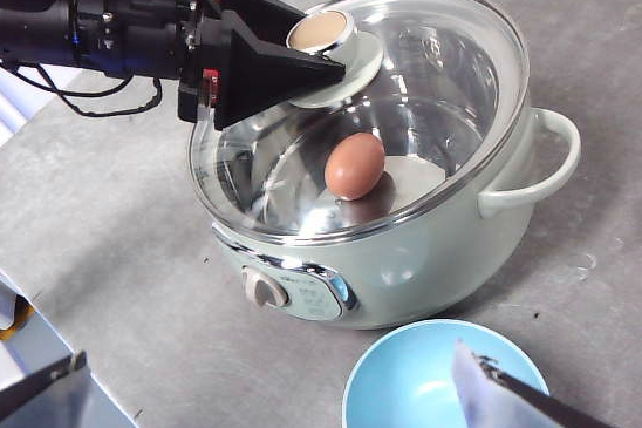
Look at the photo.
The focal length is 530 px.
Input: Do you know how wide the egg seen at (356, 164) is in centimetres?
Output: roughly 4.3cm
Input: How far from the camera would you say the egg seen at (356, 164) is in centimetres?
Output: roughly 40.3cm
